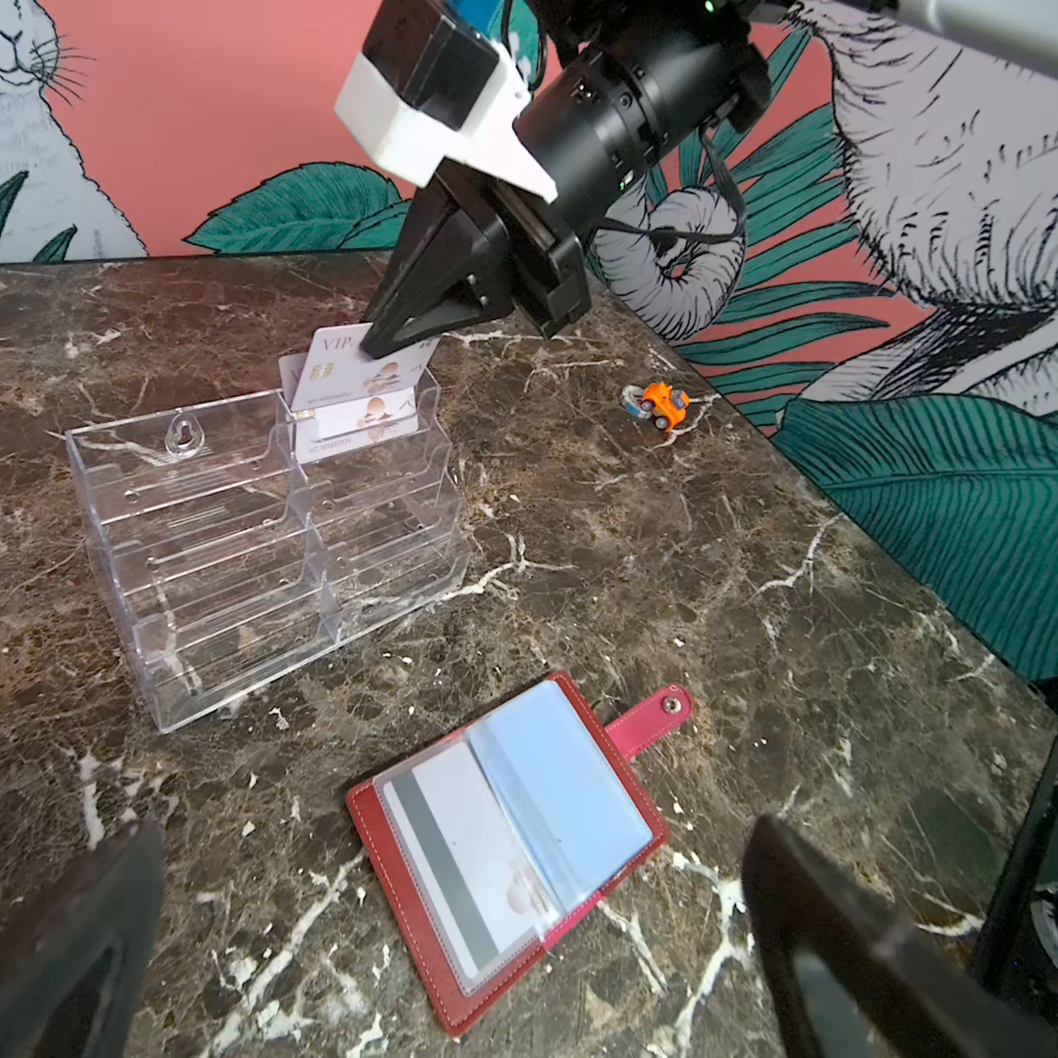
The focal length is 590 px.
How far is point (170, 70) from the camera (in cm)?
45.8
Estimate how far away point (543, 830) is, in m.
0.312
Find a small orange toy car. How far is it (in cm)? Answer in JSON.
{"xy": [660, 402], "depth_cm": 59.1}
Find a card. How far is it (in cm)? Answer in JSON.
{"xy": [337, 376], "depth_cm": 31.5}
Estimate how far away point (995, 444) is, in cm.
57.6
